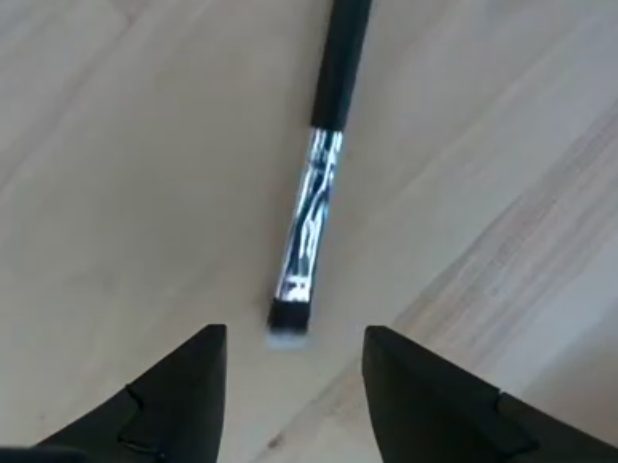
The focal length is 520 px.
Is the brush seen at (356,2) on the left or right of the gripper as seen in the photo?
Aligning the TCP with the brush seen at (356,2) requires a shift to the right.
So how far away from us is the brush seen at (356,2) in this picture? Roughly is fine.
From where the picture was taken, the brush seen at (356,2) is about 11 centimeters away.
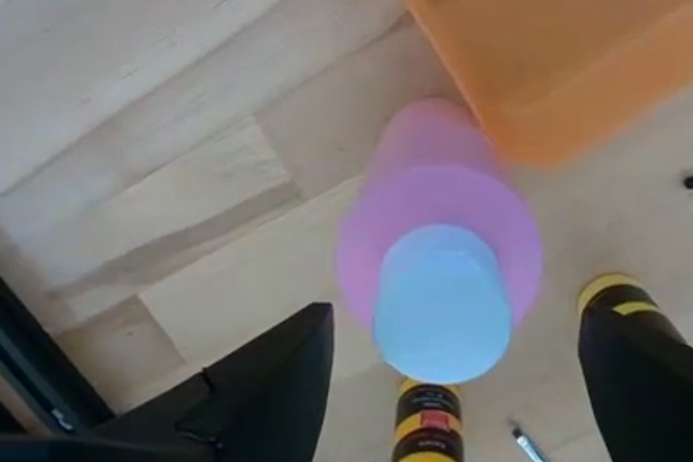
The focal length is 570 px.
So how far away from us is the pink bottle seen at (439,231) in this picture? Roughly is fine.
From where the picture was taken, the pink bottle seen at (439,231) is about 12 centimeters away.
